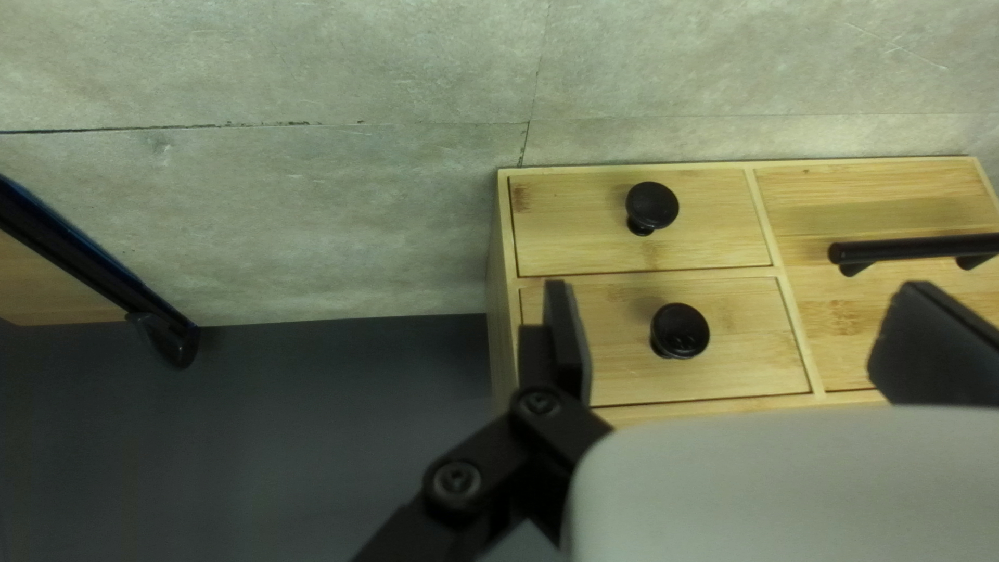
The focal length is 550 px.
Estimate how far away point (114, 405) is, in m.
0.556
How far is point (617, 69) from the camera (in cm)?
28.5
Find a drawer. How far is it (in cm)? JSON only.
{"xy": [574, 239], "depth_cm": 33.0}
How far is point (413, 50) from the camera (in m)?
0.263
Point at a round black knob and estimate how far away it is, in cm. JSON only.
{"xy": [650, 203], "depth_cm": 31.6}
